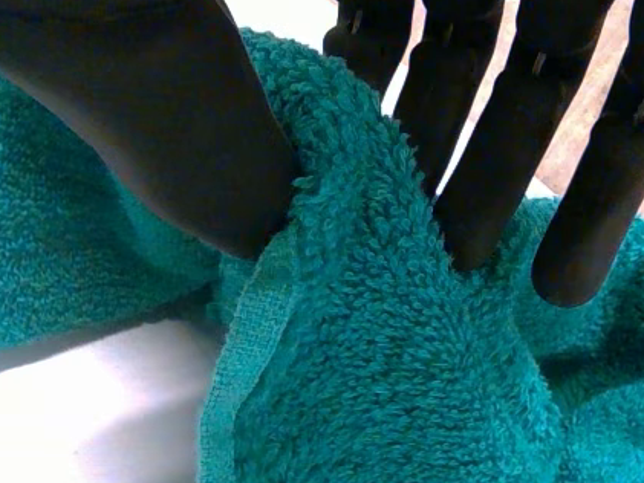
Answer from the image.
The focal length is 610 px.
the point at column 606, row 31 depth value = 61.9 cm
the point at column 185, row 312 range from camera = 22.3 cm
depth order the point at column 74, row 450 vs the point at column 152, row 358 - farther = the point at column 152, row 358
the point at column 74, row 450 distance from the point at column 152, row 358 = 4.2 cm
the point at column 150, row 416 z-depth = 18.7 cm
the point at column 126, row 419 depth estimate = 18.2 cm
